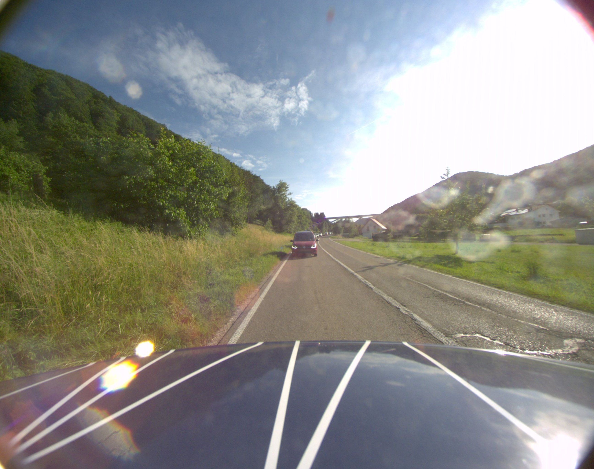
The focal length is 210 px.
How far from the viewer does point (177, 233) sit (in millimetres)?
11450

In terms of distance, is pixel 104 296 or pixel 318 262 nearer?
pixel 104 296

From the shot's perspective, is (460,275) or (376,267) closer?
(460,275)

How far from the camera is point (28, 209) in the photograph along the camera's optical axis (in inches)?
258

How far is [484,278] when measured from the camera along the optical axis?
26.3 feet

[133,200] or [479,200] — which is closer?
[133,200]

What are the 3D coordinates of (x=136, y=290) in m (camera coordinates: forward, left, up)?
(4.24, 3.27, -1.08)

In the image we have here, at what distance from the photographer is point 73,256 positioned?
5.24m

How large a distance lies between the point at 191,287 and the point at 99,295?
229 cm

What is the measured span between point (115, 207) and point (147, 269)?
628 centimetres

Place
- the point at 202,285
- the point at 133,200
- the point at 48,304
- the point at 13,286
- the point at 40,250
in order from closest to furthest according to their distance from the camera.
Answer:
1. the point at 48,304
2. the point at 13,286
3. the point at 40,250
4. the point at 202,285
5. the point at 133,200

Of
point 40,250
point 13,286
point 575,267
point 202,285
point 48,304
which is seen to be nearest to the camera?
point 48,304

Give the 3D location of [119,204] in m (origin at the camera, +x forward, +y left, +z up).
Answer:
(9.33, 7.97, 1.44)

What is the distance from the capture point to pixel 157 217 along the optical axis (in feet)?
33.0

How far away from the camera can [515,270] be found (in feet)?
32.0

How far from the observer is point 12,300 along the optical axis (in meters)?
3.09

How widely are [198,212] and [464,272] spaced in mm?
13682

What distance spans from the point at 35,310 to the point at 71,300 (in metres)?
0.44

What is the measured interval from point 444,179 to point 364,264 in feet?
41.7

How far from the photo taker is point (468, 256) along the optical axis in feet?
51.9

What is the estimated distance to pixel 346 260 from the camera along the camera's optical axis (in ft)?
41.1

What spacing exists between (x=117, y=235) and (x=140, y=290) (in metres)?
4.41

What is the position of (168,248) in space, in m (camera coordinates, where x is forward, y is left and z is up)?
(9.25, 5.77, -0.50)
